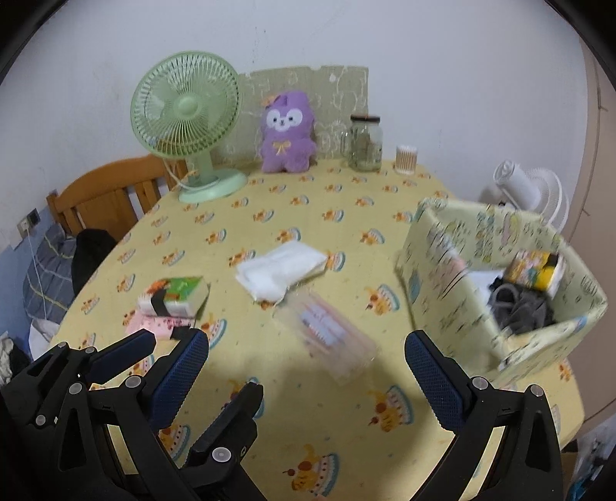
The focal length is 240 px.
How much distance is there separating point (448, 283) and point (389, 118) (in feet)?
1.965

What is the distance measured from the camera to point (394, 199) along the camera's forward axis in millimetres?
419

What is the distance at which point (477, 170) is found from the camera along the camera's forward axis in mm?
597

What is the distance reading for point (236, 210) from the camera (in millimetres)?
422

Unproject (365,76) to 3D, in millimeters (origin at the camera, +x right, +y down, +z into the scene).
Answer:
(158, -499, 471)

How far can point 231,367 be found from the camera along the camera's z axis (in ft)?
0.630

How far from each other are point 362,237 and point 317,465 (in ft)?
0.926

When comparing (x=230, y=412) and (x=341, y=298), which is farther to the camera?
(x=341, y=298)

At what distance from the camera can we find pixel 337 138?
0.598 meters

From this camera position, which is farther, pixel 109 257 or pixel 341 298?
pixel 109 257

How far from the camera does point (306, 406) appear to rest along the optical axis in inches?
6.42

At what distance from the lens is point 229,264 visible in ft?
0.992

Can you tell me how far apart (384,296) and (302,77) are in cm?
58.8

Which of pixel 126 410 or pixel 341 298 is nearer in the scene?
pixel 126 410

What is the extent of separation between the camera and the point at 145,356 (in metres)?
0.122

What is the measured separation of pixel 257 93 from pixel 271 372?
2.151 ft

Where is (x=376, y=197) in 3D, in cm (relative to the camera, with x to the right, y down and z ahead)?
(13.5, -12.7, 42.8)

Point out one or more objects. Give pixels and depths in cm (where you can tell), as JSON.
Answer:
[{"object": "clear plastic pouch", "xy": [327, 328]}, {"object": "white fan", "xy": [528, 189]}, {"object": "green desk fan", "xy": [186, 119], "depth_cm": 32.2}, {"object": "folded white cloth", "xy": [278, 267], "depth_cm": 23.3}, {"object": "wooden chair", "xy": [112, 189], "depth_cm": 65.5}, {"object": "yellow packet", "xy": [533, 269]}]
